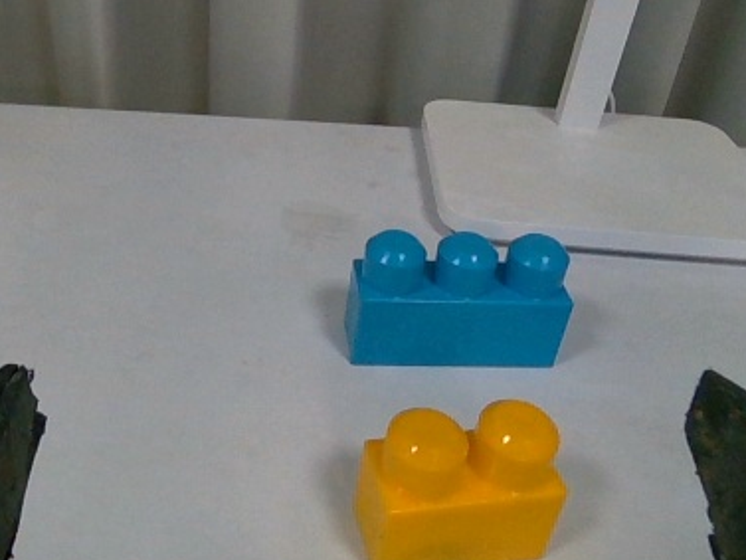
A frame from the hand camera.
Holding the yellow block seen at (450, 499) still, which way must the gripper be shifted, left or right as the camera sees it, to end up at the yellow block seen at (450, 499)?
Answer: right
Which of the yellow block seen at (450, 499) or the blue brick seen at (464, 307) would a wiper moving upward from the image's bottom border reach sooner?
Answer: the yellow block
